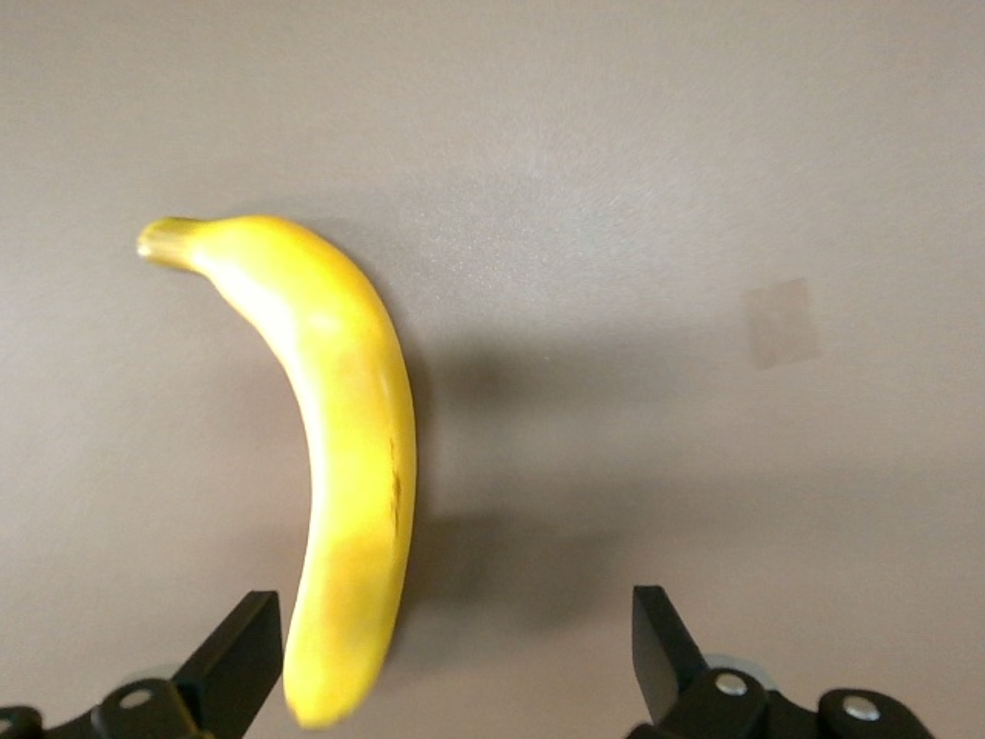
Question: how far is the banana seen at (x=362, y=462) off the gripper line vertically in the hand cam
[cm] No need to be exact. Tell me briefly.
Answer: It's 3 cm up.

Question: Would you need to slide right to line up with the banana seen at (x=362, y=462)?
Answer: No.

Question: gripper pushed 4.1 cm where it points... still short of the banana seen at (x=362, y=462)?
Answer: No.

